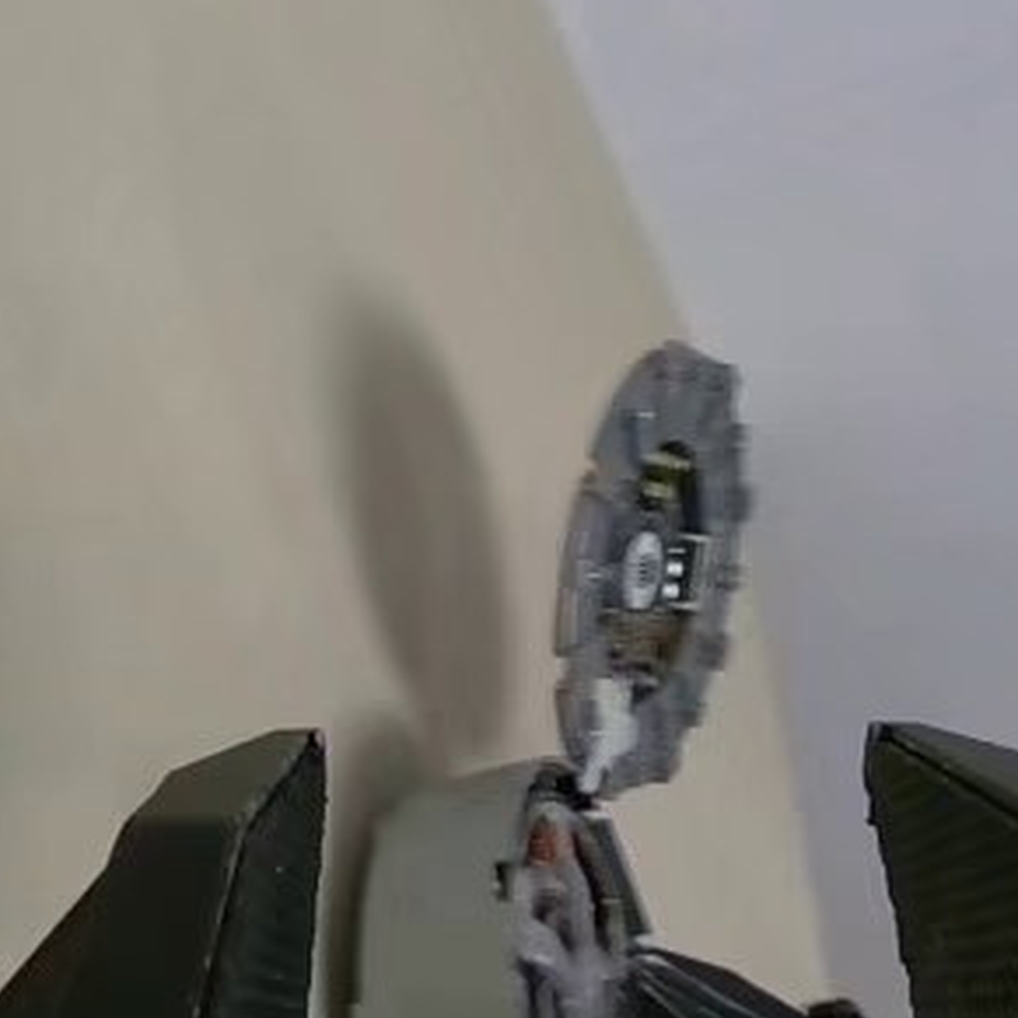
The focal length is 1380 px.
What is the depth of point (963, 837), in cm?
8.6
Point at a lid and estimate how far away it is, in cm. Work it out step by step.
Location: (648, 557)
Endpoints: (609, 796), (691, 348)
Apparent size = sqrt((691 - 609)^2 + (796 - 348)^2) = 455 px
Actual size ≈ 7.3 cm
Depth = focal length * actual size / apparent size = 1380 * 7.3 / 455 = 22.1 cm
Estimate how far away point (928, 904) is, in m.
0.094
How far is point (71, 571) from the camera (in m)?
0.146
